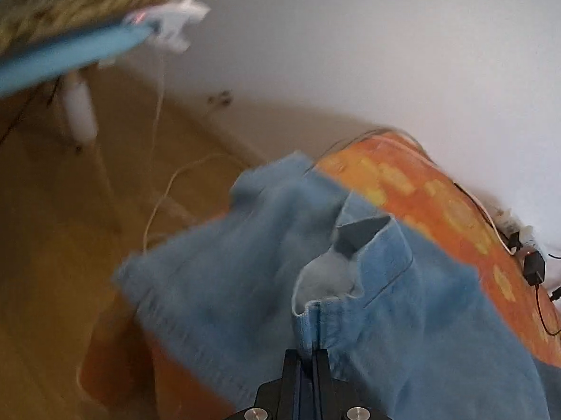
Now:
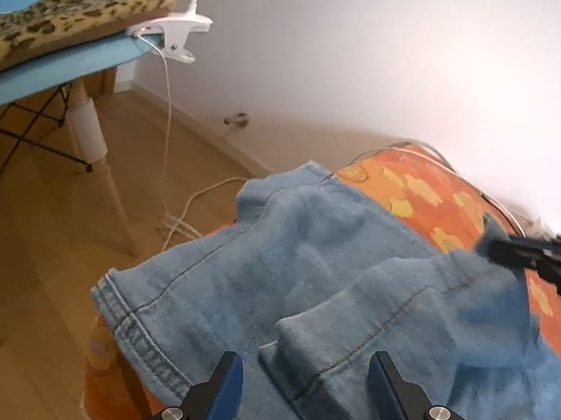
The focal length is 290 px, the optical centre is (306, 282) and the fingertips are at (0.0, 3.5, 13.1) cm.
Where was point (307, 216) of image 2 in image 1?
[293, 208]
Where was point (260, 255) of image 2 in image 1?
[255, 242]
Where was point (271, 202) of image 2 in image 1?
[263, 196]
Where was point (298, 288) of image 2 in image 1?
[285, 267]
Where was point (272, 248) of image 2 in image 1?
[264, 235]
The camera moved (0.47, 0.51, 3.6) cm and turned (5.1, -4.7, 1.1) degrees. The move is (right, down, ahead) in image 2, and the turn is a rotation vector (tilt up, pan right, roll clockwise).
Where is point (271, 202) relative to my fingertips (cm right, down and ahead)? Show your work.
In image 1: (263, 196)
Lens distortion: too large to triangulate
Estimated depth: about 17.0 cm
Right of the camera: about -2.2 cm
Down from the camera: about -4.8 cm
Offset = (right, down, depth) - fingertips = (-2.2, -4.8, 17.0) - (0.0, 3.5, 13.1) = (-2.2, -8.3, 3.9) cm
Would closing now pinch that exact spot? no
